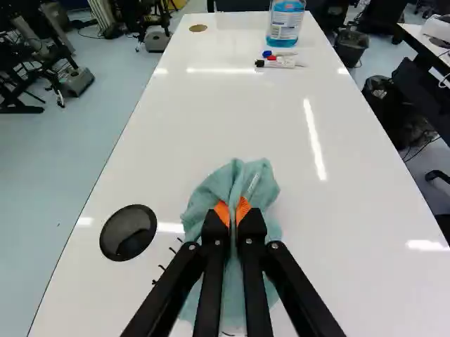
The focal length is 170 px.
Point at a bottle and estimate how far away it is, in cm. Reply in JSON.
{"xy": [286, 12], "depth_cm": 50.8}
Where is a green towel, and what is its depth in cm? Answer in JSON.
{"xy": [238, 179], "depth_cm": 17.3}
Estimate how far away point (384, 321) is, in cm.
20.1
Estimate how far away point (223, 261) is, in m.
0.119
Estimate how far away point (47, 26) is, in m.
1.401
